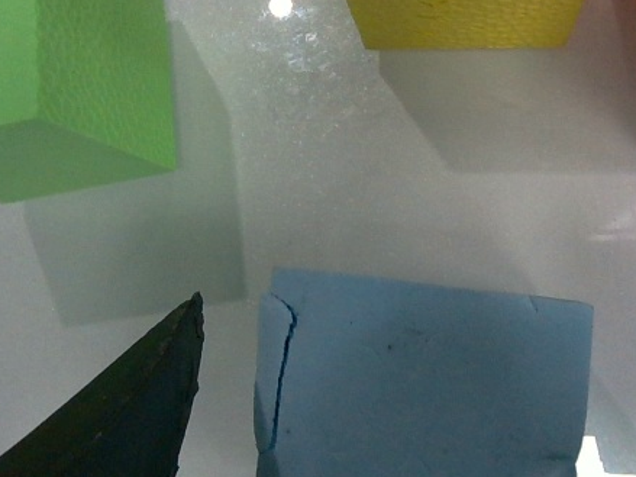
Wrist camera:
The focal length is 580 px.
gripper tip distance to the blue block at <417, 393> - 15 millimetres.
